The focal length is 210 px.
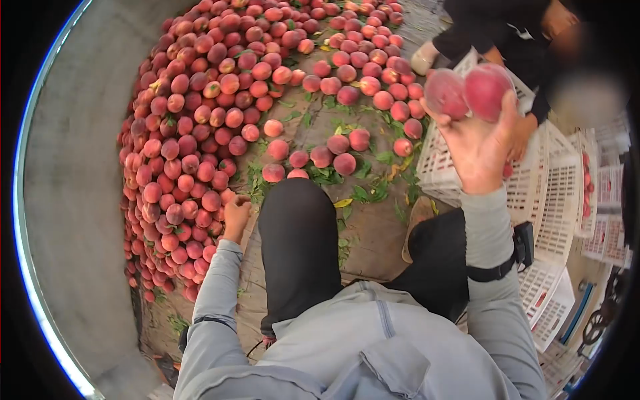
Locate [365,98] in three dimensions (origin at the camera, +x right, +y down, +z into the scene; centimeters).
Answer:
(14.7, -37.6, 69.4)

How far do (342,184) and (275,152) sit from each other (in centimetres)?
25.7

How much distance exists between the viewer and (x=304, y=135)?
2.369 ft

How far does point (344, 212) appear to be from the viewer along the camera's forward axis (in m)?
0.711

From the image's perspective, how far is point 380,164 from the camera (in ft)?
2.313

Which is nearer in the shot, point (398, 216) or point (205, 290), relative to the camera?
point (205, 290)

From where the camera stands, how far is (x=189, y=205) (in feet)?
1.958

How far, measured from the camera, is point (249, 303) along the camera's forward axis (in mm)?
731

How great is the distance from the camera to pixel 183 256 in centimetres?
61.1

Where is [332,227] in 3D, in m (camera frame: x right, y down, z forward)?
(0.013, 0.054, 0.374)

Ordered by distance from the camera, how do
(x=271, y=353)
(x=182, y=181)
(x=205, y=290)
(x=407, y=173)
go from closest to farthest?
1. (x=271, y=353)
2. (x=205, y=290)
3. (x=182, y=181)
4. (x=407, y=173)

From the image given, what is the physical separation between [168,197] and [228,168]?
0.261m

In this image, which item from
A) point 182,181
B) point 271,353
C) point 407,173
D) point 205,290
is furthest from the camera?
point 407,173

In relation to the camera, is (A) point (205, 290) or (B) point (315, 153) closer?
(A) point (205, 290)

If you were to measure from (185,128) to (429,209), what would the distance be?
0.905 m

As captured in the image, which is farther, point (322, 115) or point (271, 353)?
point (322, 115)

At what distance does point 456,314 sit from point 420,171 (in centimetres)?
51.7

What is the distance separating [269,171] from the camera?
67.0cm

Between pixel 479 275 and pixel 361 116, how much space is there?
0.649m

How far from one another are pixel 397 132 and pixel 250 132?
0.538m

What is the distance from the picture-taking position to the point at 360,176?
2.302 feet

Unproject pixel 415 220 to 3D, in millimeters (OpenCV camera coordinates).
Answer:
(318, 81, 680)

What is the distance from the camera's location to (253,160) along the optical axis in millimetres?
732
